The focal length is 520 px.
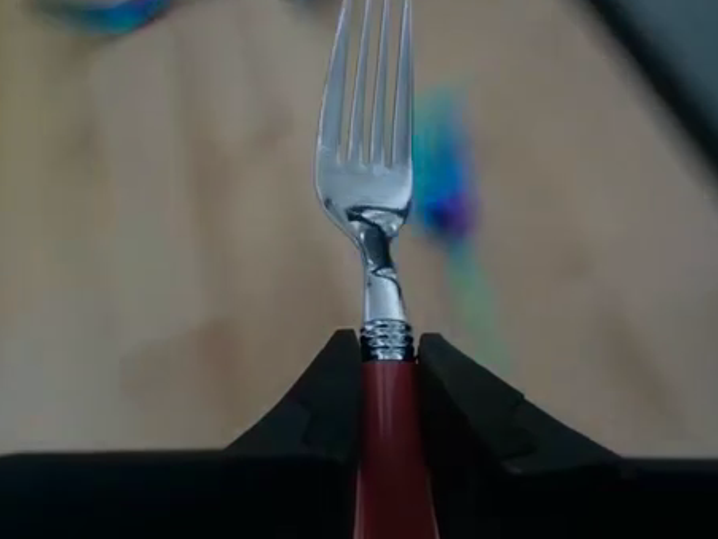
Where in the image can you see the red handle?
(385, 399)

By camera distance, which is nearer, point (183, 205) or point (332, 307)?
point (332, 307)

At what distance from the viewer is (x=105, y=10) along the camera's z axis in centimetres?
29.3

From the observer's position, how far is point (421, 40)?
0.836 ft

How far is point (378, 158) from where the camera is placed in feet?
0.38

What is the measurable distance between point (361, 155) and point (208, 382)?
4.77 inches

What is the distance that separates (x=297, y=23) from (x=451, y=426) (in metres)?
0.25

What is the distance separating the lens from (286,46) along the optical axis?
264 millimetres

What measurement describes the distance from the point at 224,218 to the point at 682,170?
19.1cm

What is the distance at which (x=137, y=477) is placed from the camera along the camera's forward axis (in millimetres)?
34

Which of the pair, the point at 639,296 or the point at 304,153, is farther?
the point at 304,153

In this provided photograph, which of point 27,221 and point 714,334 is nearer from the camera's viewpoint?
point 714,334

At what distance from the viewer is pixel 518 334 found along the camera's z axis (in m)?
0.19

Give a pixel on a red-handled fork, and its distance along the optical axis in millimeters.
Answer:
(377, 134), 117 millimeters

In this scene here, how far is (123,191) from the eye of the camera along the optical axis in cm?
23.9

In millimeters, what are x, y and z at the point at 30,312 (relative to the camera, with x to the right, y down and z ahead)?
(-142, 19, 218)

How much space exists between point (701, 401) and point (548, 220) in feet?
0.27

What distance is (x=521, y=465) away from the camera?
5.8cm

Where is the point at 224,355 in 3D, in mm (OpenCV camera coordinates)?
(-52, 33, 200)
